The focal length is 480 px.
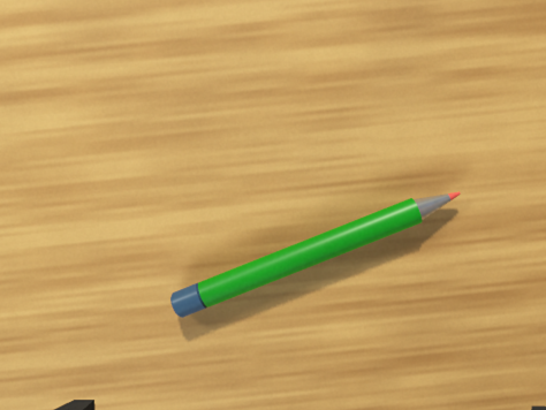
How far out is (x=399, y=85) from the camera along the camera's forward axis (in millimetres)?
207

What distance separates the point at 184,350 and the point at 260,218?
7.0 cm

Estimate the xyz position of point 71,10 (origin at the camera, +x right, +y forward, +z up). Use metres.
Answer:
(-0.085, 0.213, 0.082)

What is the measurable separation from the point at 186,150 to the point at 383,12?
4.10 inches

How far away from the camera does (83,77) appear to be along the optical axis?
215 millimetres

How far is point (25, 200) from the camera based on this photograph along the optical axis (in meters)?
0.22

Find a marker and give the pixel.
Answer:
(305, 253)

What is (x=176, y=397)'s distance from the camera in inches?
8.68

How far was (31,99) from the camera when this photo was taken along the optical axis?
21.7 cm

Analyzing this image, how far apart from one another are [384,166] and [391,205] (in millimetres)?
18

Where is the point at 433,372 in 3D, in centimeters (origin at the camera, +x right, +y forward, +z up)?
(7.5, 21.3, -7.8)

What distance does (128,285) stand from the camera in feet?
0.72

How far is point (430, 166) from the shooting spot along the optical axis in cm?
20.8

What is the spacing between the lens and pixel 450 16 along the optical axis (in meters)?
0.20
